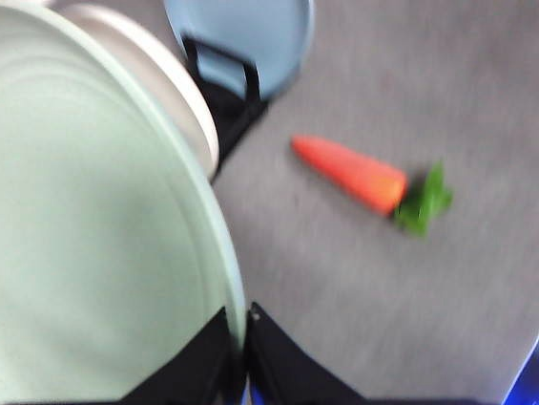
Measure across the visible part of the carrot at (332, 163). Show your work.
Real size ≈ 13.7 cm
Endpoints: (292, 143), (402, 198)
Apparent size = √((402 - 292)² + (198 - 143)²) = 123 px
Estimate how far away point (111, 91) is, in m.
0.138
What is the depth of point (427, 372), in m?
0.390
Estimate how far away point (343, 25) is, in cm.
54.8
